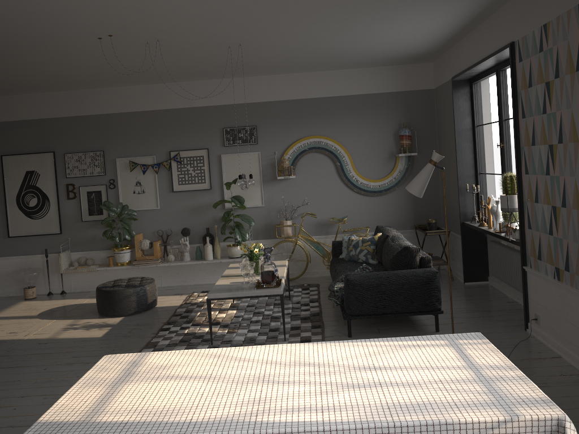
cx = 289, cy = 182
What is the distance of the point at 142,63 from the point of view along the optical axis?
5954 millimetres

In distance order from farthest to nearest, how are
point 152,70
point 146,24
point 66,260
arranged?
1. point 66,260
2. point 152,70
3. point 146,24

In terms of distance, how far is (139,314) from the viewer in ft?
19.8

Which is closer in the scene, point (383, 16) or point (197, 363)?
point (197, 363)

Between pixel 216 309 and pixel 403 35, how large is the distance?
3.80m

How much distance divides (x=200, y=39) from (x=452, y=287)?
4.19 metres

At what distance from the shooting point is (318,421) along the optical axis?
1.71 metres

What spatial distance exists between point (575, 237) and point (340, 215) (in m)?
3.92

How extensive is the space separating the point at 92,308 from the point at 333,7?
15.7 ft

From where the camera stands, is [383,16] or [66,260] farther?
[66,260]

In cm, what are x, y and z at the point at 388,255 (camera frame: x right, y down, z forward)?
(104, 76, 524)

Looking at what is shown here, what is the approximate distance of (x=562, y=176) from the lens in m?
3.79

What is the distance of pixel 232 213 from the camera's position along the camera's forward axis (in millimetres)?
7404

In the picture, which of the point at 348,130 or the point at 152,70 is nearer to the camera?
the point at 152,70

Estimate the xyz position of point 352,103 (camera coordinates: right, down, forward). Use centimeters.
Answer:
(92, -115, 729)

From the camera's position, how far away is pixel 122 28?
4.50 m

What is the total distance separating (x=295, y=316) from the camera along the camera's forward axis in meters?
5.48

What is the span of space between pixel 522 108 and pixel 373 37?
1.83m

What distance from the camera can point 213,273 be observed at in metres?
7.44

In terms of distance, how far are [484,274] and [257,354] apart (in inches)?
188

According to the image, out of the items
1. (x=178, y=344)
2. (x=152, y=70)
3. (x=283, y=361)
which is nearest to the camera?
(x=283, y=361)

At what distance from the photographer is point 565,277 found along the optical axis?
12.7ft

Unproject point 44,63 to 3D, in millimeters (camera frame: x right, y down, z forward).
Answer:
(-2727, -1337, 5579)
